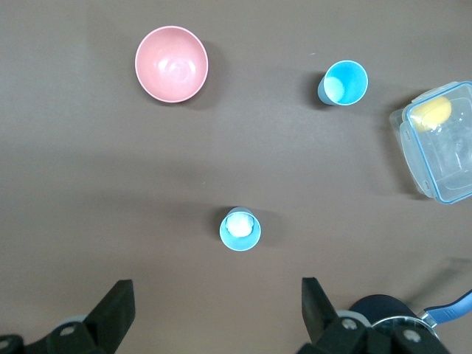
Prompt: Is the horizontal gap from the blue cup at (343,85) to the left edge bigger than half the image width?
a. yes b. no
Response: a. yes

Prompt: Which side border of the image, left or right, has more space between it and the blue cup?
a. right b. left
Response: b. left

